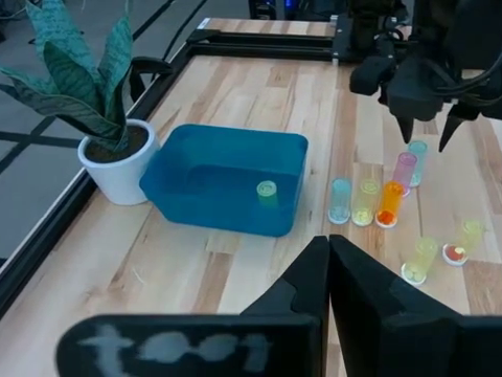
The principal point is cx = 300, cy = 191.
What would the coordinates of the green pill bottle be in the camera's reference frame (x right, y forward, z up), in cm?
(-3.6, 38.2, 0.1)
